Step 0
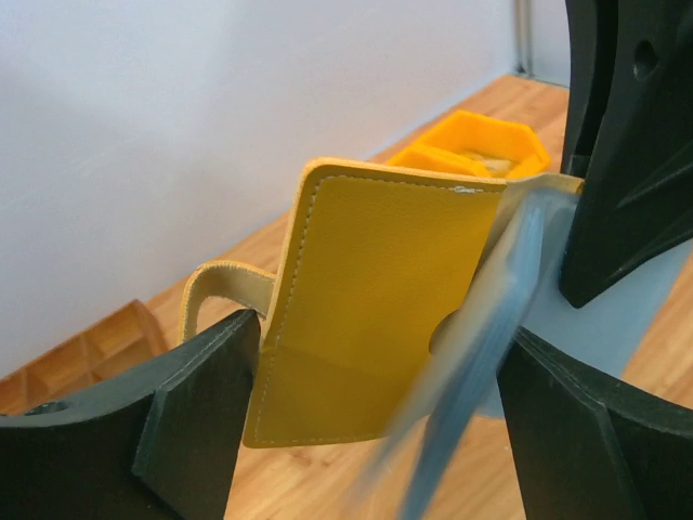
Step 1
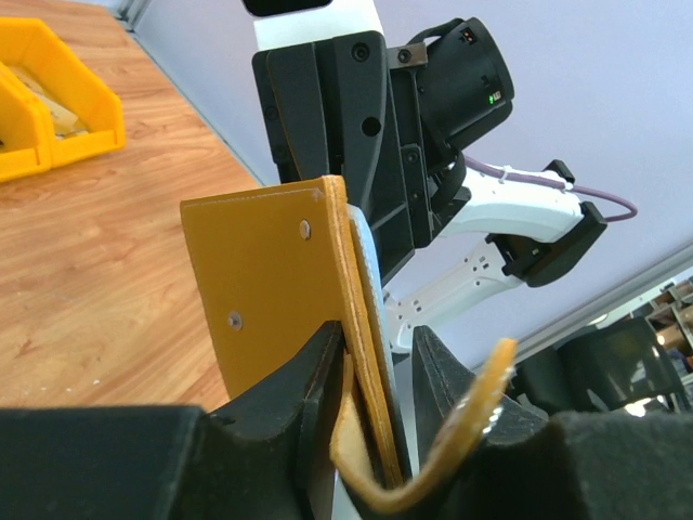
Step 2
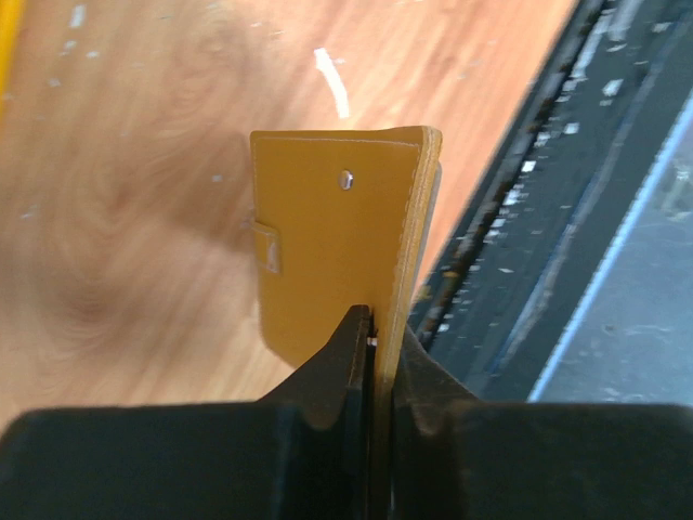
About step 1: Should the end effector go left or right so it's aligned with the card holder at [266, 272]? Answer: That's left.
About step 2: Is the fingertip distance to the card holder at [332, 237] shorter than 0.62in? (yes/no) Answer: No.
